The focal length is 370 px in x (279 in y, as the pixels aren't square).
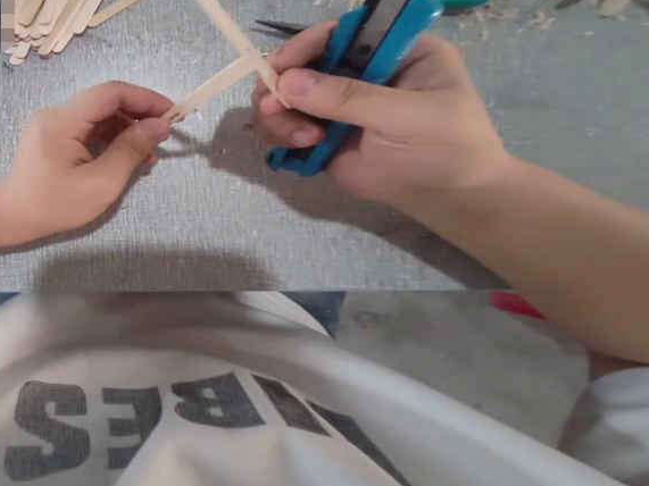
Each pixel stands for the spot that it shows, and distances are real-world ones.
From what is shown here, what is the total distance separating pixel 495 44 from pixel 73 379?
419mm

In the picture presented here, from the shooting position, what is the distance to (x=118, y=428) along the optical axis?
0.198 meters

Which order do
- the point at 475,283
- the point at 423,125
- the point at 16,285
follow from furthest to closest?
the point at 475,283 > the point at 16,285 > the point at 423,125

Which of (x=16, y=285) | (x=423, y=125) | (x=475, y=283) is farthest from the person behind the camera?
(x=475, y=283)

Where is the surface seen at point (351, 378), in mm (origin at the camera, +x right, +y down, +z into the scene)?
(9, 103, 284)

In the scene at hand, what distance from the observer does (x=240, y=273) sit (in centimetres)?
29.2

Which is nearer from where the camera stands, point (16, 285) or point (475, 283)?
point (16, 285)

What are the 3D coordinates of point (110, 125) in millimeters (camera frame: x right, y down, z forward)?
(-110, -92, 195)

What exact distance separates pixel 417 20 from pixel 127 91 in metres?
0.115

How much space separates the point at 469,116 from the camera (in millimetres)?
192

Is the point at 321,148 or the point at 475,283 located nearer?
the point at 321,148

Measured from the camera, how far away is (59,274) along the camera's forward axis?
0.756ft

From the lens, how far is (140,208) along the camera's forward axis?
0.248 m

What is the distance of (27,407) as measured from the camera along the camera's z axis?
0.580 feet

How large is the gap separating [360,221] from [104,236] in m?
0.183

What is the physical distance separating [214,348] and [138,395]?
70 mm

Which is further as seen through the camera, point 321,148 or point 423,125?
point 321,148

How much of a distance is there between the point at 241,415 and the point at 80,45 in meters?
0.317

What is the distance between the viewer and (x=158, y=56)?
233 mm

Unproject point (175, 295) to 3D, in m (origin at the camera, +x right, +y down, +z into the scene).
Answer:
(-0.116, 0.070, 0.343)

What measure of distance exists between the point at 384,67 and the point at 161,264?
0.196m

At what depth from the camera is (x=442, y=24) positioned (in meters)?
0.327

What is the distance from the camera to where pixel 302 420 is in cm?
22.3
